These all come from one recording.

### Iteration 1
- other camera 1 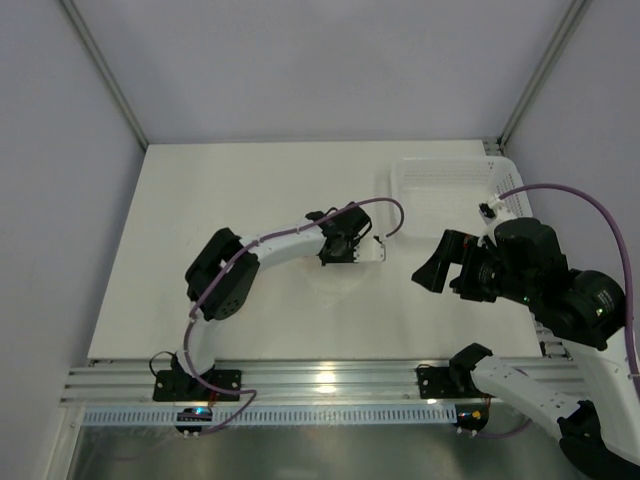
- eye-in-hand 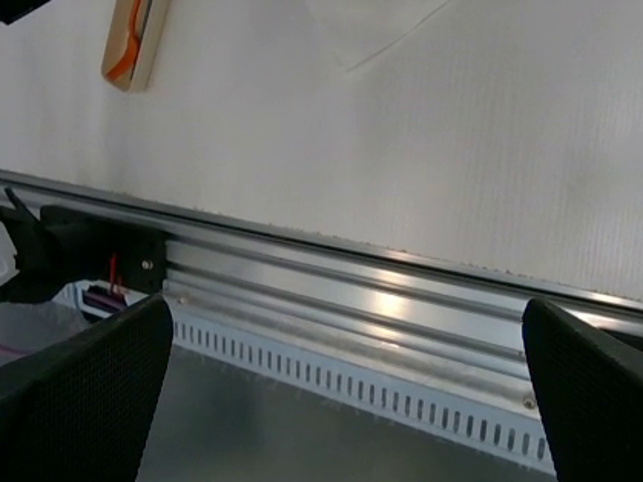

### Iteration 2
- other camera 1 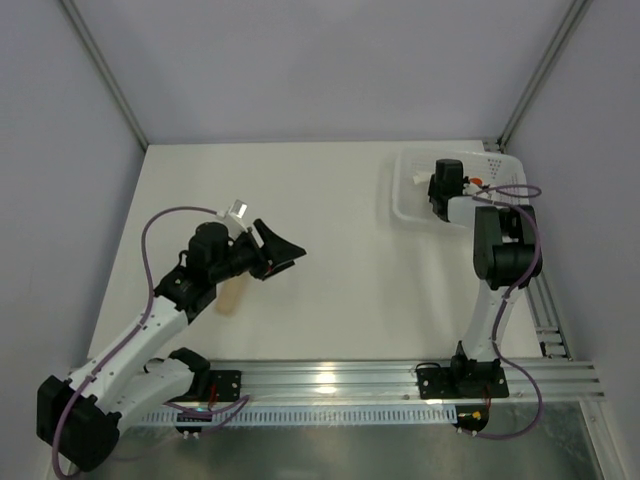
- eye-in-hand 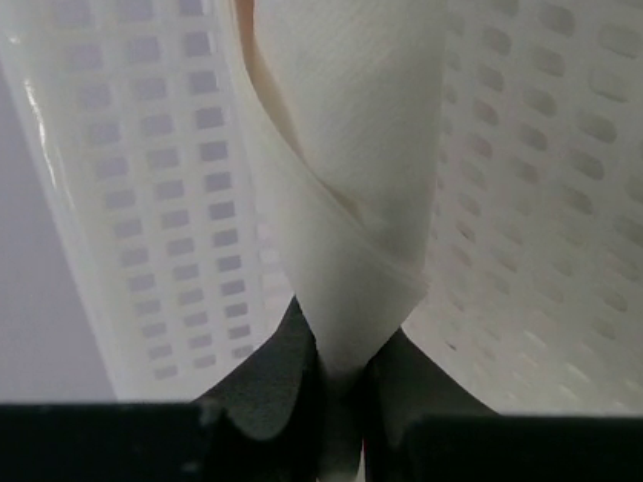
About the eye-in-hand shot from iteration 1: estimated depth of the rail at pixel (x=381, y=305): 48.8 centimetres
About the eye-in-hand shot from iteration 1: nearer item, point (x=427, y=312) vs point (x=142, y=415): point (x=142, y=415)
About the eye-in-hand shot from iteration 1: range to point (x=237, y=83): 53.3 centimetres
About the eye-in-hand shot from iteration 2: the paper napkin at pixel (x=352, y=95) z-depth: 7.7 centimetres
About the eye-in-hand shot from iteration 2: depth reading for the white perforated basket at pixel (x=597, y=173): 13.0 centimetres
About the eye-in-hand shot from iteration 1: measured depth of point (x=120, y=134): 62.8 centimetres
